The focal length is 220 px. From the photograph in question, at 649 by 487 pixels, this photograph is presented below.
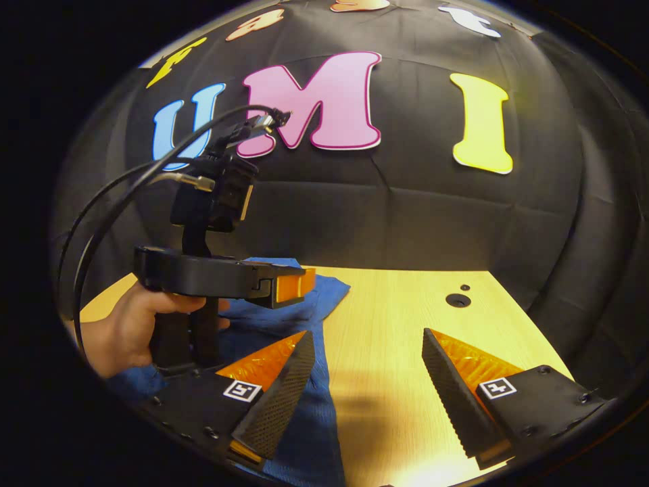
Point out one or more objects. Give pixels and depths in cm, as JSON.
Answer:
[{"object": "blue cloth", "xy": [328, 297], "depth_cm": 39.1}]

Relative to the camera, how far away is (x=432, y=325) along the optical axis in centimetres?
28.9

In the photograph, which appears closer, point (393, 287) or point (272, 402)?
point (272, 402)

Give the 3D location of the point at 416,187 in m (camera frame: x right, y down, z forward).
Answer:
(0.190, -0.136, 0.416)

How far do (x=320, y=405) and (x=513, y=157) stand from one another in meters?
0.61

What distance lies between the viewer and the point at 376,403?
174 mm

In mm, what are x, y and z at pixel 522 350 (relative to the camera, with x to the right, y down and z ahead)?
(274, 179, 177)

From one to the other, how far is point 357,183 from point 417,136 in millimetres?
172

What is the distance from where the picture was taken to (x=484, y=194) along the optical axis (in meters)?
0.38

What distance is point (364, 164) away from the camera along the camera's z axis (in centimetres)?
42.1

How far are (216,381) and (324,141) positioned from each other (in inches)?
18.37

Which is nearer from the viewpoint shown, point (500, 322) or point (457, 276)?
point (500, 322)

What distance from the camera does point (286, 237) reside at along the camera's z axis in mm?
570

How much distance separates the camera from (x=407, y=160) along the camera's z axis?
1.288 ft

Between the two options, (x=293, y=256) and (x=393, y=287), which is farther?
(x=293, y=256)

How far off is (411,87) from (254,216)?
518mm

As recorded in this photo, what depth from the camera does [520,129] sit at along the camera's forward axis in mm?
272

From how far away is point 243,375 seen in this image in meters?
0.09
